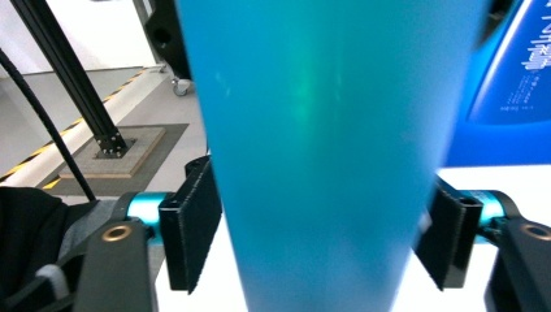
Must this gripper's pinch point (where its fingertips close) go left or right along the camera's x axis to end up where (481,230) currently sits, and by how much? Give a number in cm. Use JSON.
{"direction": "right", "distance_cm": 3.8}

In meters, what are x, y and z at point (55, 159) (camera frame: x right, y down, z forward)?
(-1.328, 0.023, 1.692)

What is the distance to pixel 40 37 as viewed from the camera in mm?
1159

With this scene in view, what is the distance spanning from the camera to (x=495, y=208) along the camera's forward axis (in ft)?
0.210

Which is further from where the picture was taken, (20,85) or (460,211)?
(20,85)

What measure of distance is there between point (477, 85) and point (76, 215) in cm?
42.5

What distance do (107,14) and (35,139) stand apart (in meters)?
1.424

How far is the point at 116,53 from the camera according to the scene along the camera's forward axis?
2919 mm

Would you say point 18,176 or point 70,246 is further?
point 18,176

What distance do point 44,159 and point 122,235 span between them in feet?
6.957

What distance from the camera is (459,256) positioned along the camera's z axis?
0.214 feet

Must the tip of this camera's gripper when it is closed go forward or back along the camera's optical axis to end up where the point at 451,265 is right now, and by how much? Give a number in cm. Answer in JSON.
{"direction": "back", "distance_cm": 4.6}

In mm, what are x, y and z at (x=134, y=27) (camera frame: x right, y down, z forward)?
(-1394, -1264, 2780)

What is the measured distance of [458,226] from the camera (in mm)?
62

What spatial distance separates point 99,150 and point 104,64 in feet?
6.271

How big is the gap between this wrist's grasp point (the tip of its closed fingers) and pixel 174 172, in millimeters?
1338

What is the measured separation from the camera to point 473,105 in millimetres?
209

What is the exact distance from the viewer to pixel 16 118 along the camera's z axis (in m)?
2.383

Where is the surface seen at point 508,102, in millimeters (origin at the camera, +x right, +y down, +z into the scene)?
(170, -39, 204)

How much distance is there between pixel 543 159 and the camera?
0.231 metres

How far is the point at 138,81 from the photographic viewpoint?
8.052 ft

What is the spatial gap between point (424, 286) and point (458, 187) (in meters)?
0.097

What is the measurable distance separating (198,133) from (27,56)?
2.723m

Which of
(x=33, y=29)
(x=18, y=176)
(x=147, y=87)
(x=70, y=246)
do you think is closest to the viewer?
(x=70, y=246)

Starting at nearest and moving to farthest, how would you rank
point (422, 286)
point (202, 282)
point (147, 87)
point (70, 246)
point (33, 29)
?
point (422, 286)
point (202, 282)
point (70, 246)
point (33, 29)
point (147, 87)

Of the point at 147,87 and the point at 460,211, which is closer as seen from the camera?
the point at 460,211

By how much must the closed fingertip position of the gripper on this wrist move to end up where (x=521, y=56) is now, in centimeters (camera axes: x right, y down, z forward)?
(15.2, -7.1, 7.1)
